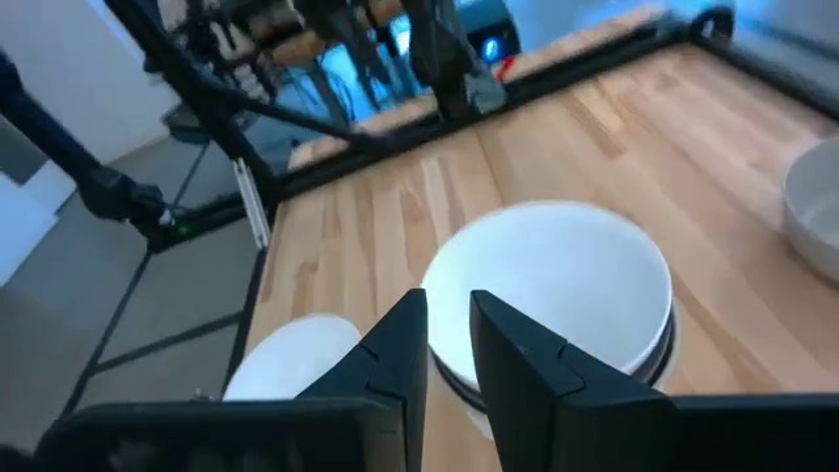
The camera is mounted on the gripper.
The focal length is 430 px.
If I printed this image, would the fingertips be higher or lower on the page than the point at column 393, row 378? Higher.
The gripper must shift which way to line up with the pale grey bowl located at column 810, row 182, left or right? Right.
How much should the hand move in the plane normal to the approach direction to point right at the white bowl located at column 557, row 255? 9 centimeters to the right / 7 centimeters down.
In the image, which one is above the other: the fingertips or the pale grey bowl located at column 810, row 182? The pale grey bowl located at column 810, row 182.
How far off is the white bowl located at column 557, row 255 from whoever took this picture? 31 centimeters.
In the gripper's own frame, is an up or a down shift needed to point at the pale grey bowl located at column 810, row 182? Down.
